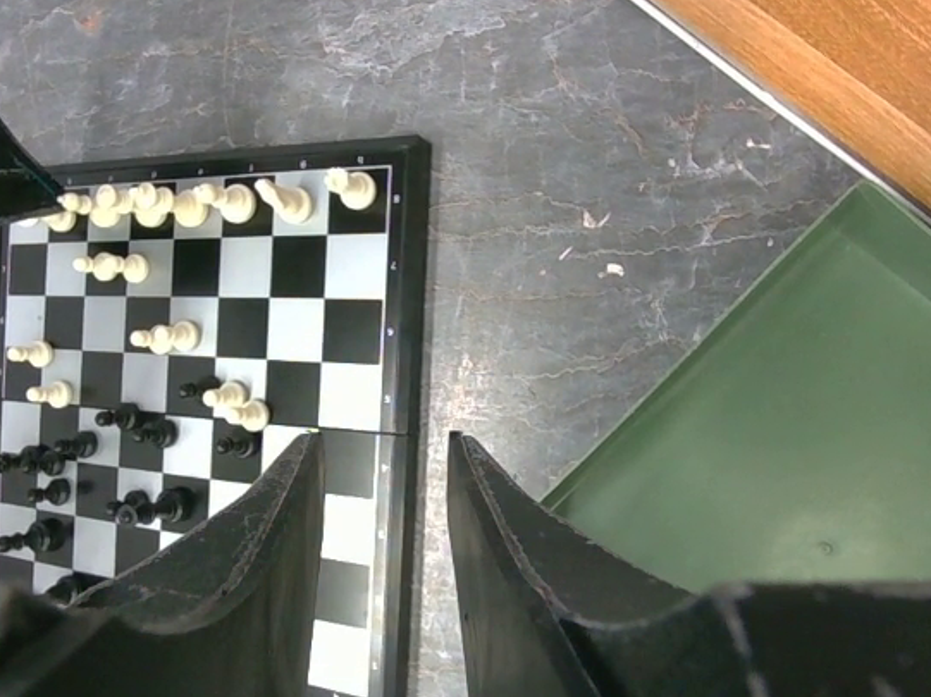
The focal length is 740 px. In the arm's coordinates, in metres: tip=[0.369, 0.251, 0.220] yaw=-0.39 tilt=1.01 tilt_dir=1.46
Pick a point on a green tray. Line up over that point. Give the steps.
Green tray: at (861, 444)
Where the gripper would land: (567, 428)
Offset right in the image ≈ 0.116 m
Offset up in the image ≈ -0.005 m
Image right, in the arm's axes = (cos(yaw), sin(yaw)) = (cos(-0.39), sin(-0.39)) = (0.925, -0.380)
Image up, in the arm's axes = (-sin(yaw), cos(yaw)) = (0.380, 0.925)
Move = offset right * image right + offset up * image up = 0.116 * (0.925, -0.380) + (-0.005) * (0.380, 0.925) = (0.105, -0.049) m
Goal = tip + move = (0.369, 0.251) + (0.105, -0.049) = (0.474, 0.202) m
Distance to move = sqrt(0.105^2 + (-0.049)^2) = 0.116 m
Lined up before moving (within 0.02 m)? 0.116 >= 0.02, so no
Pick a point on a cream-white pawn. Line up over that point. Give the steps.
Cream-white pawn: at (288, 198)
Where the gripper would land: (567, 428)
Offset right in the image ≈ -0.123 m
Offset up in the image ≈ 0.110 m
Image right, in the arm's axes = (cos(yaw), sin(yaw)) = (cos(-0.39), sin(-0.39)) = (0.925, -0.380)
Image up, in the arm's axes = (-sin(yaw), cos(yaw)) = (0.380, 0.925)
Move = offset right * image right + offset up * image up = -0.123 * (0.925, -0.380) + 0.110 * (0.380, 0.925) = (-0.072, 0.148) m
Goal = tip + move = (0.369, 0.251) + (-0.072, 0.148) = (0.297, 0.399) m
Distance to move = sqrt((-0.072)^2 + 0.148^2) = 0.165 m
Lined up before moving (within 0.02 m)? 0.165 >= 0.02, so no
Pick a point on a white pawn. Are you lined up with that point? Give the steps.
White pawn: at (55, 393)
Where the gripper would land: (567, 428)
Offset right in the image ≈ -0.287 m
Offset up in the image ≈ 0.020 m
Image right, in the arm's axes = (cos(yaw), sin(yaw)) = (cos(-0.39), sin(-0.39)) = (0.925, -0.380)
Image up, in the arm's axes = (-sin(yaw), cos(yaw)) = (0.380, 0.925)
Move = offset right * image right + offset up * image up = -0.287 * (0.925, -0.380) + 0.020 * (0.380, 0.925) = (-0.258, 0.128) m
Goal = tip + move = (0.369, 0.251) + (-0.258, 0.128) = (0.111, 0.379) m
Distance to move = sqrt((-0.258)^2 + 0.128^2) = 0.288 m
Lined up (within 0.02 m)? 0.288 >= 0.02, so no
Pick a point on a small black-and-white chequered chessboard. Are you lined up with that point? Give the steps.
Small black-and-white chequered chessboard: at (298, 295)
Where the gripper would land: (567, 428)
Offset right in the image ≈ -0.129 m
Offset up in the image ≈ 0.067 m
Image right, in the arm's axes = (cos(yaw), sin(yaw)) = (cos(-0.39), sin(-0.39)) = (0.925, -0.380)
Image up, in the arm's axes = (-sin(yaw), cos(yaw)) = (0.380, 0.925)
Move = offset right * image right + offset up * image up = -0.129 * (0.925, -0.380) + 0.067 * (0.380, 0.925) = (-0.094, 0.111) m
Goal = tip + move = (0.369, 0.251) + (-0.094, 0.111) = (0.275, 0.362) m
Distance to move = sqrt((-0.094)^2 + 0.111^2) = 0.145 m
Lined up (within 0.02 m)? 0.145 >= 0.02, so no
